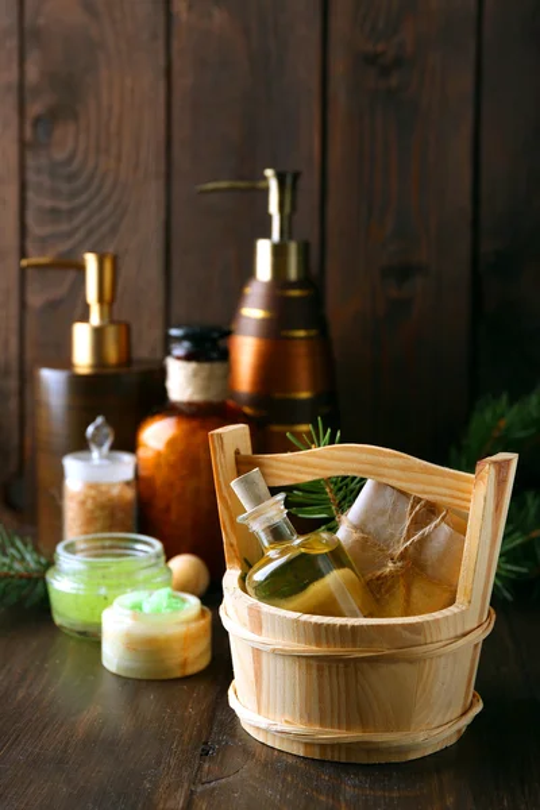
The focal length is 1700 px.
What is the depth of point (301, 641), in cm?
85.4
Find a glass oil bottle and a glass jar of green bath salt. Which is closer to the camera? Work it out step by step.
Glass oil bottle: pixel (297, 560), depth ≈ 88.4 cm
Glass jar of green bath salt: pixel (101, 577), depth ≈ 105.1 cm
Comparison: 88.4 < 105.1
Answer: glass oil bottle
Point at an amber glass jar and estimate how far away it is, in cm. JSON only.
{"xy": [185, 448], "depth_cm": 113.8}
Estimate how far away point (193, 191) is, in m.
1.296
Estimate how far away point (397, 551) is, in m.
0.924
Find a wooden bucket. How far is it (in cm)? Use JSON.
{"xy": [359, 655], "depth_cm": 84.7}
